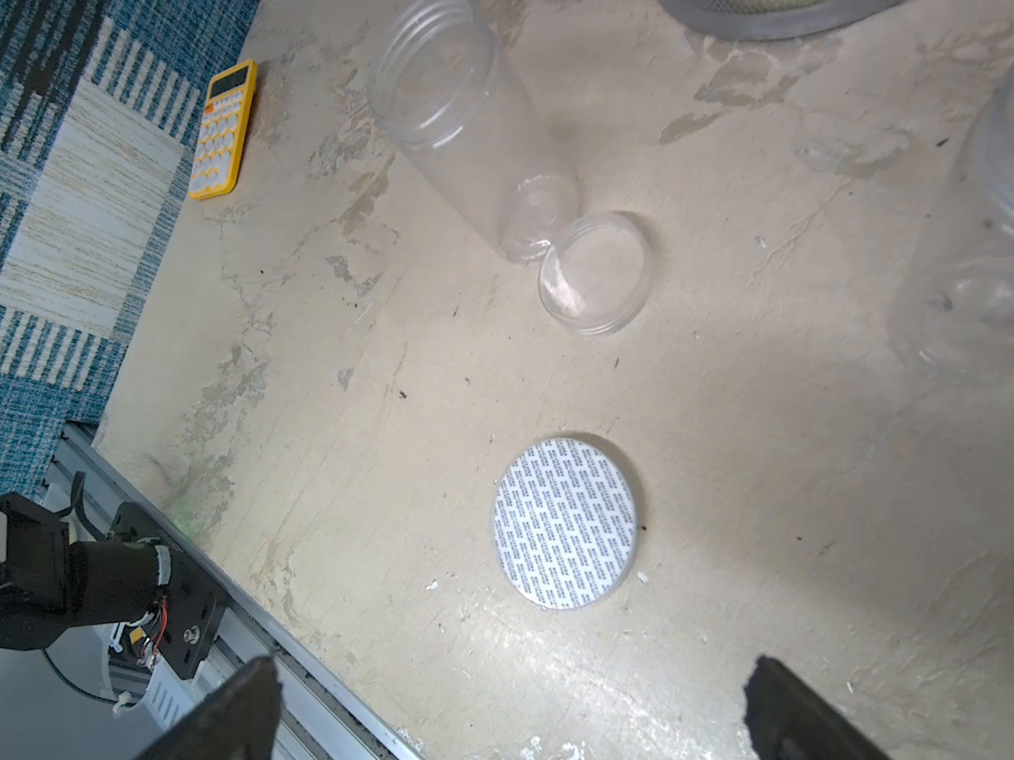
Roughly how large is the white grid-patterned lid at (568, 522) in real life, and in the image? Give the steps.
Real size ≈ 8.2 cm
Endpoints: (494, 537), (636, 509)
Size in the image = √((636 - 494)² + (537 - 509)²) = 145 px
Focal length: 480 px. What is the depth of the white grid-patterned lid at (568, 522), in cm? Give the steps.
Distance = focal length × real size / size in the image = 480 × 8.2 / 145 = 27.1 cm
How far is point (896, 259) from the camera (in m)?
0.214
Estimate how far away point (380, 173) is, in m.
0.401
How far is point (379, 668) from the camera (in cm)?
30.4
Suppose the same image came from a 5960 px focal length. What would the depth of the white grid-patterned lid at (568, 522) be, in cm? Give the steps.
Distance = focal length × real size / size in the image = 5960 × 8.2 / 145 = 337.0 cm
